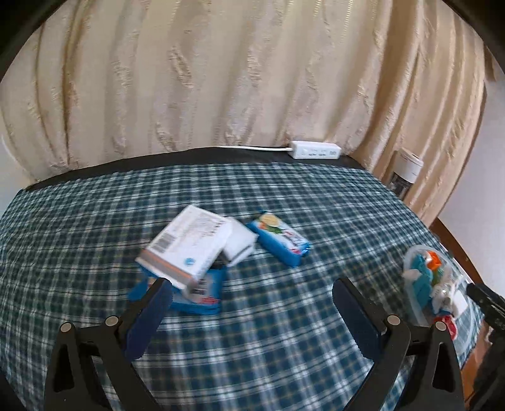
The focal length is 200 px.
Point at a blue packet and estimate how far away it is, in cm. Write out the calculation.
Location: (277, 237)
Endpoints: (254, 220), (302, 256)
Size in the image = √((302 − 254)² + (256 − 220)²) = 60 px
Real size ≈ 8.1 cm
Depth = focal length × real size ÷ size in the image = 200 × 8.1 ÷ 60 = 27.0 cm
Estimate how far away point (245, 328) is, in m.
0.179
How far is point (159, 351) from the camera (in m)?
0.143
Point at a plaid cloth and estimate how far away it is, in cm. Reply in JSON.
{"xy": [279, 347], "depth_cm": 16.8}
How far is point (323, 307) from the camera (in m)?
0.207
